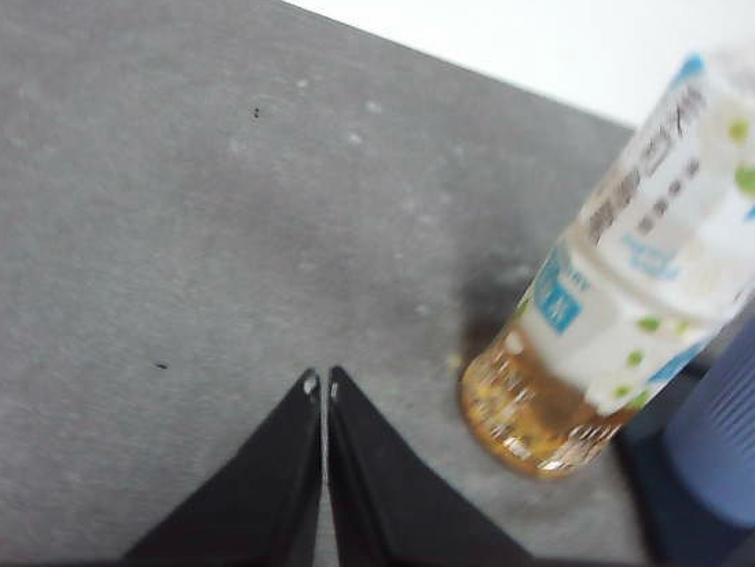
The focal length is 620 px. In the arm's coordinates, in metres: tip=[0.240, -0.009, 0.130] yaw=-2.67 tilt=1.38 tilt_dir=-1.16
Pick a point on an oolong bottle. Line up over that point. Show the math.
Oolong bottle: pixel (625, 306)
Where the gripper would land: below the picture
Gap right in the picture ≈ 0.111 m
Gap up in the picture ≈ 0.083 m
Picture right, in the arm's axes = (cos(yaw), sin(yaw)) = (cos(-2.67), sin(-2.67)) = (-0.891, -0.454)
Picture up, in the arm's axes = (-sin(yaw), cos(yaw)) = (0.454, -0.891)
Move = gap right × picture right + gap up × picture up = 0.111 × (-0.891, -0.454) + 0.083 × (0.454, -0.891) = (-0.061, -0.124) m
New position = tip + move = (0.240, -0.009) + (-0.061, -0.124) = (0.179, -0.133) m
Length of the move = √((-0.061)² + (-0.124)²) = 0.138 m
Already lined up (within 0.02 m)? 0.138 ≥ 0.02, so no
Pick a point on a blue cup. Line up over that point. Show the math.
Blue cup: pixel (721, 436)
Where the gripper would land: below the picture
Gap right in the picture ≈ 0.207 m
Gap up in the picture ≈ 0.100 m
Picture right, in the arm's axes = (cos(yaw), sin(yaw)) = (cos(-2.67), sin(-2.67)) = (-0.891, -0.454)
Picture up, in the arm's axes = (-sin(yaw), cos(yaw)) = (0.454, -0.891)
Move = gap right × picture right + gap up × picture up = 0.207 × (-0.891, -0.454) + 0.100 × (0.454, -0.891) = (-0.139, -0.183) m
New position = tip + move = (0.240, -0.009) + (-0.139, -0.183) = (0.101, -0.192) m
Length of the move = √((-0.139)² + (-0.183)²) = 0.230 m
Already lined up (within 0.02 m)? 0.230 ≥ 0.02, so no
